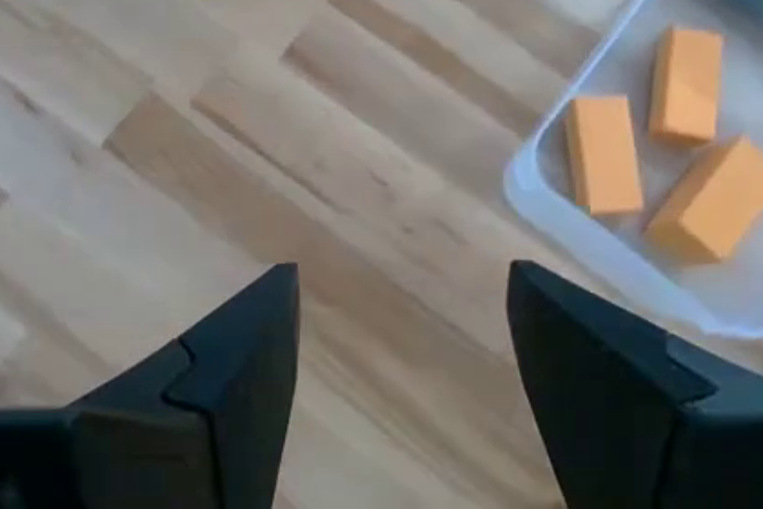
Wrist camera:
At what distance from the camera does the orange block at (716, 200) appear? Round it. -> 0.29m
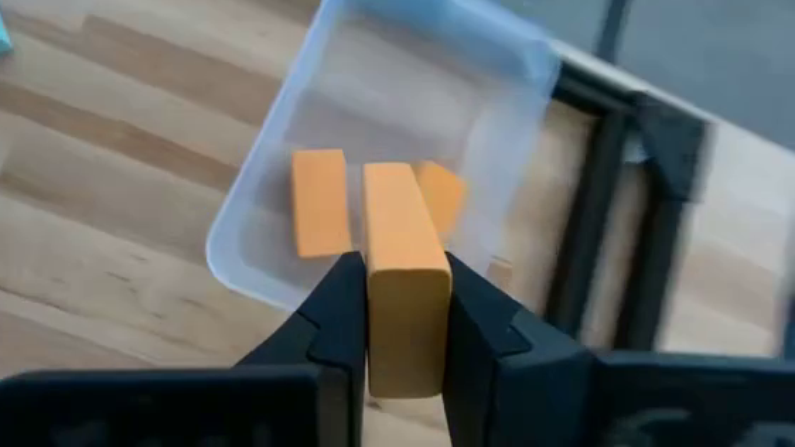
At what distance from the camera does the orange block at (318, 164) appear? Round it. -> 0.27m
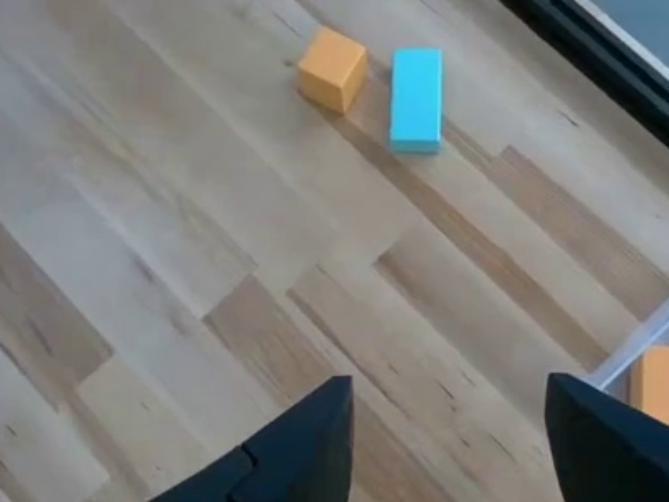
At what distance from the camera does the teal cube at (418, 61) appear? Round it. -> 0.33m
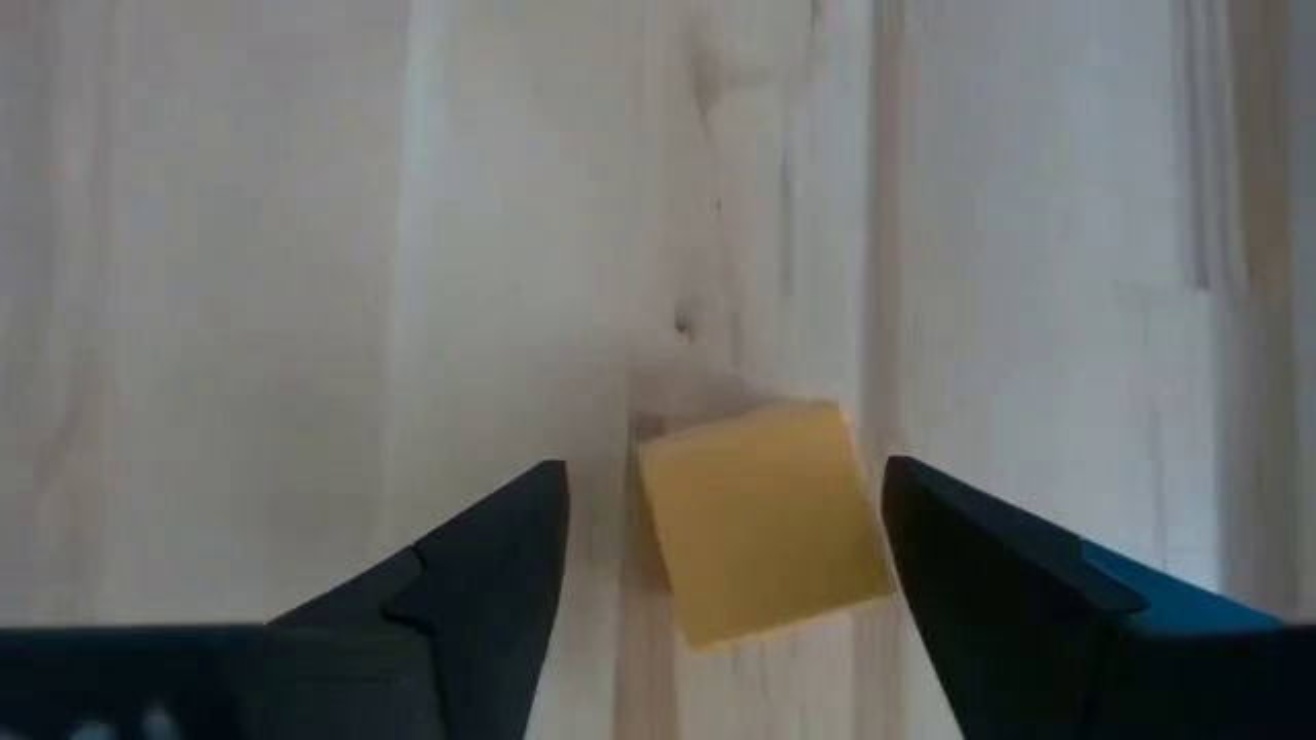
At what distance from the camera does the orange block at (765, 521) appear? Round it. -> 0.09m
